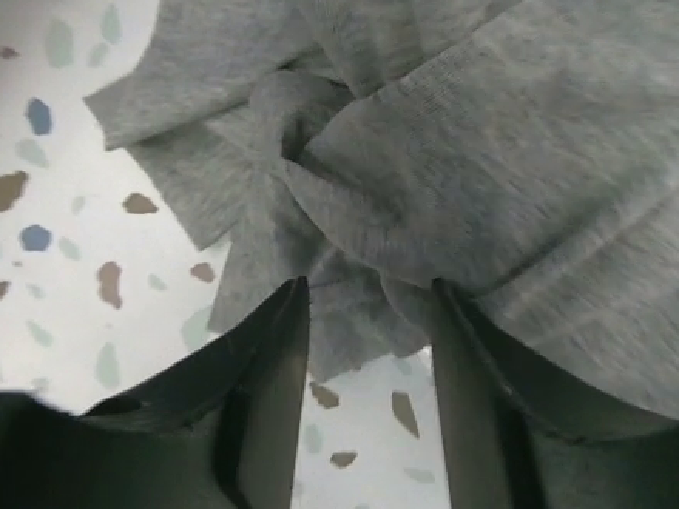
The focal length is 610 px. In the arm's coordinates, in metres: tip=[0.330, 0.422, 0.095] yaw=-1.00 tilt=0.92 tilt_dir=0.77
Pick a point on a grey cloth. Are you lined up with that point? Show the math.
Grey cloth: at (537, 74)
Where the gripper would land if lowered vertically: (389, 287)
Offset right in the picture: about 0.040 m
Offset up in the picture: about 0.054 m
Picture right, in the arm's axes = (cos(yaw), sin(yaw)) = (cos(-1.00), sin(-1.00)) = (0.540, -0.841)
Picture up, in the arm's axes = (-sin(yaw), cos(yaw)) = (0.841, 0.540)
Move = offset right * picture right + offset up * picture up = 0.040 * (0.540, -0.841) + 0.054 * (0.841, 0.540) = (0.067, -0.004) m
Goal = tip + move = (0.330, 0.422) + (0.067, -0.004) = (0.397, 0.418) m
Distance to move = sqrt(0.067^2 + (-0.004)^2) = 0.067 m
Lined up (within 0.02 m)? 0.067 >= 0.02, so no
